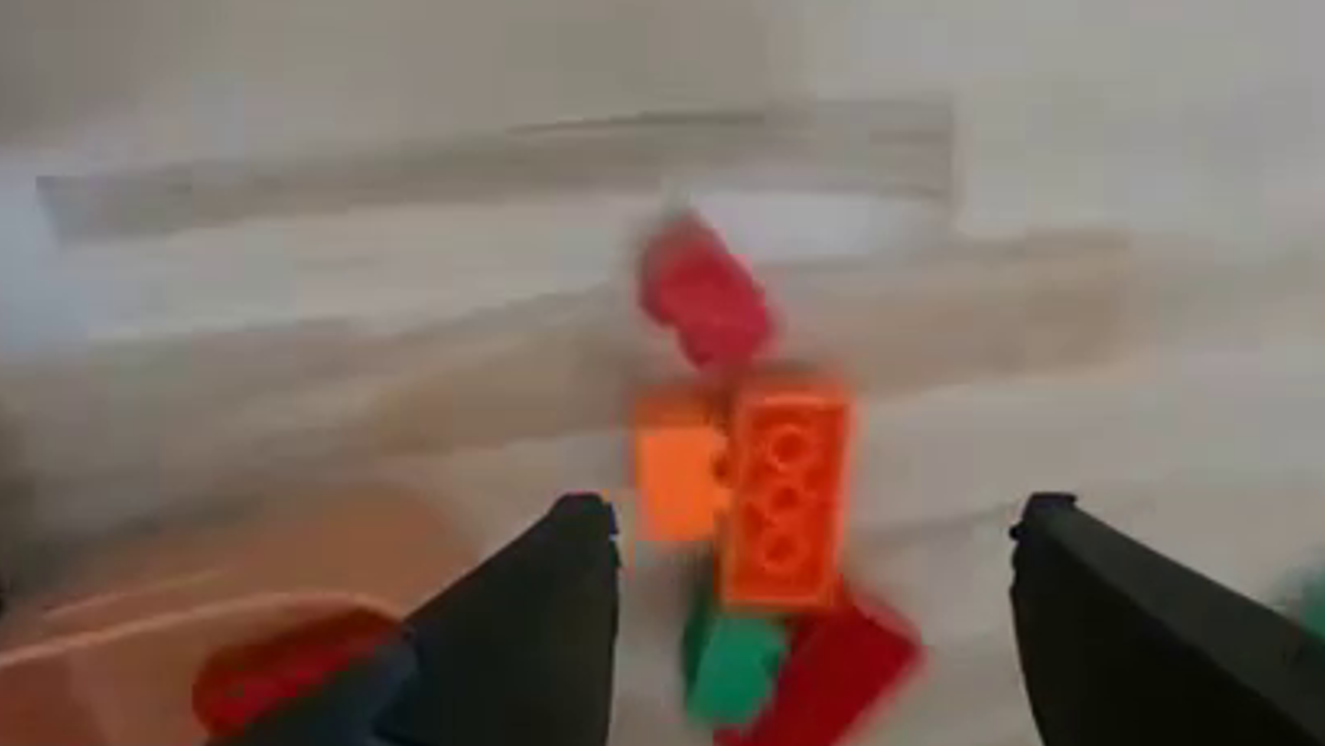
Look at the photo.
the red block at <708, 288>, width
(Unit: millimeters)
That'd be about 28 mm.
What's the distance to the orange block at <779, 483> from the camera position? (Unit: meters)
Maybe 0.289 m.
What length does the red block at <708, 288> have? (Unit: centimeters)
Best guess, 4.4 cm.
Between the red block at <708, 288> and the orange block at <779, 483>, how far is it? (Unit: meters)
I'd say 0.058 m.
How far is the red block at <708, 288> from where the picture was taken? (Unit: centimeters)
Around 27.6 cm.
